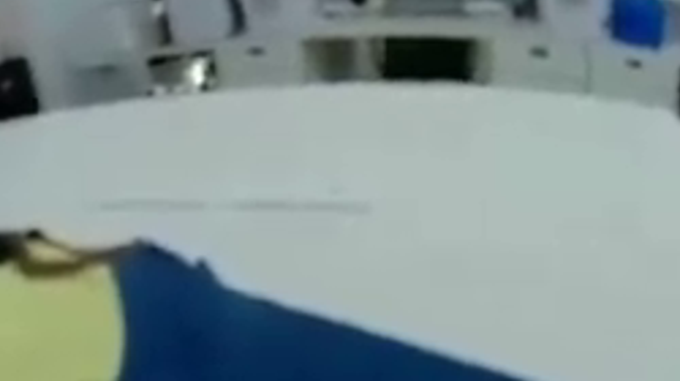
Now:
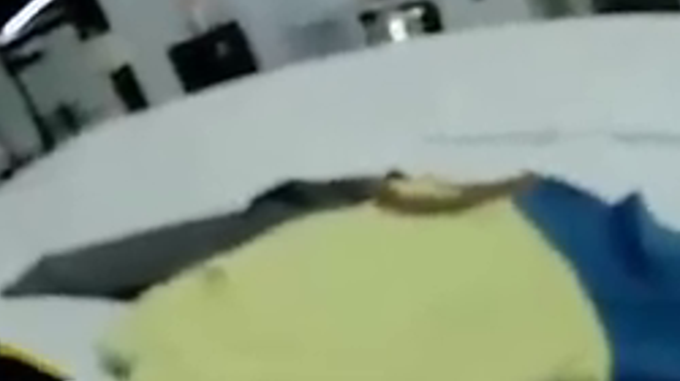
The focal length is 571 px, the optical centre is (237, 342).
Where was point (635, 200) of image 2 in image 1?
[203, 267]
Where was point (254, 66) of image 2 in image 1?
[36, 104]
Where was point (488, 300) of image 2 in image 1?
[47, 350]
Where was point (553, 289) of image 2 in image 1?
[99, 342]
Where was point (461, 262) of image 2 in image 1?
[47, 317]
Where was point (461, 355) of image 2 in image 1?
out of view
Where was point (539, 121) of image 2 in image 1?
[195, 188]
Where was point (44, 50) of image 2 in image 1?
out of view
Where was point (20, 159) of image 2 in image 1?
out of view
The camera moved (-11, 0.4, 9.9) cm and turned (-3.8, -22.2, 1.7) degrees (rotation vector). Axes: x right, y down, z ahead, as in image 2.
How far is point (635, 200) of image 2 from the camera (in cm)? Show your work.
In image 1: (203, 267)
Lens distortion: too large to triangulate
Depth ≈ 27.1 cm
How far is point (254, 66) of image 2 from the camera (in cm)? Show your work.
In image 1: (36, 104)
Lens distortion: too large to triangulate
Depth ≈ 263.2 cm
